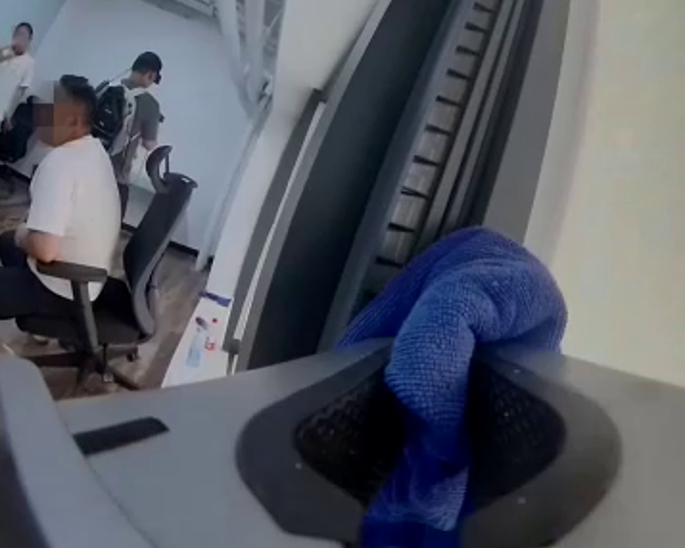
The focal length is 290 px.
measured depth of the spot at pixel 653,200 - 6.9 cm
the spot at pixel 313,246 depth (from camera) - 13.4 cm
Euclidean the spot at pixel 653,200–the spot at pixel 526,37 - 9.6 cm
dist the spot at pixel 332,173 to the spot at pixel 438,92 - 5.9 cm
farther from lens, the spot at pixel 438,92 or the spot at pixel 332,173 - the spot at pixel 332,173
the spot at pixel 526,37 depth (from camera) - 8.5 cm
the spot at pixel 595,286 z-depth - 9.2 cm
